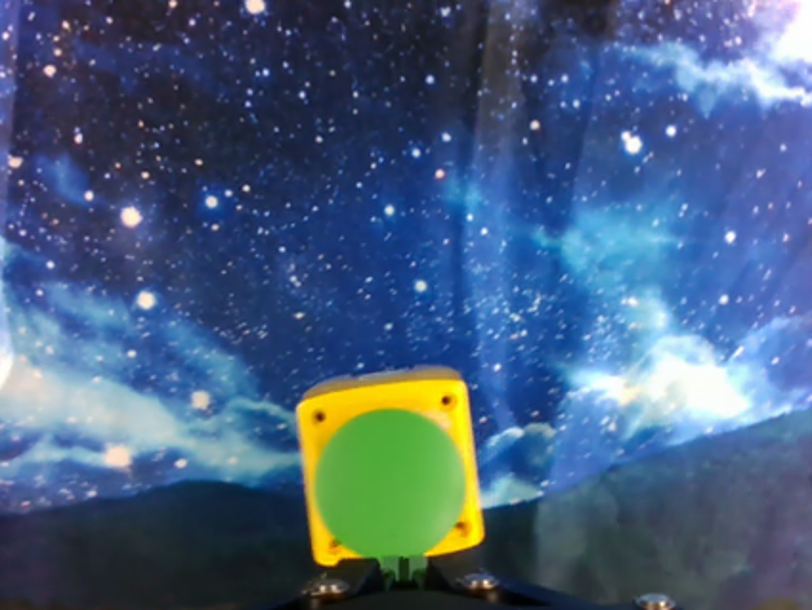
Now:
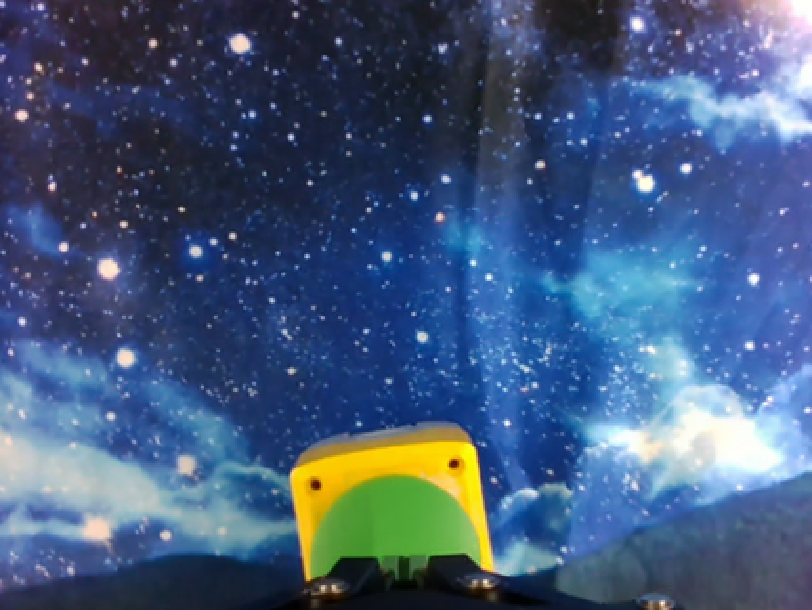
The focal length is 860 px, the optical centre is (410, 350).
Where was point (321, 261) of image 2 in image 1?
[329, 213]
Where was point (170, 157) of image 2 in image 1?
[189, 112]
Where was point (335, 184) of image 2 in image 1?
[342, 140]
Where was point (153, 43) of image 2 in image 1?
[173, 3]
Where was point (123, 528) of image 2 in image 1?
[141, 456]
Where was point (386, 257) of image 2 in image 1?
[389, 210]
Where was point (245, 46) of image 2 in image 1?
[259, 7]
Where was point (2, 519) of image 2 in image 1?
[30, 446]
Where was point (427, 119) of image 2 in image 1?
[429, 80]
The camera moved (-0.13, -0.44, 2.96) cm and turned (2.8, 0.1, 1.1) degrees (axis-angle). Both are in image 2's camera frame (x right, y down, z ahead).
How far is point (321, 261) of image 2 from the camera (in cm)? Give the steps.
Same point in image 1: (329, 213)
Lens distortion: small
Corrected for the turn = (329, 213) rotated by (-2.8, -0.1, -1.1) degrees = (326, 257)
Parallax in x = 326 - 321 = 5 px, too small to triangulate
Depth ≈ 36.5 cm
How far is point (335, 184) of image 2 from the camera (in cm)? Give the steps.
Same point in image 1: (342, 140)
Lens distortion: small
Corrected for the turn = (342, 140) rotated by (-2.8, -0.1, -1.1) degrees = (338, 185)
Parallax in x = 338 - 335 = 3 px, too small to triangulate
Depth ≈ 36.4 cm
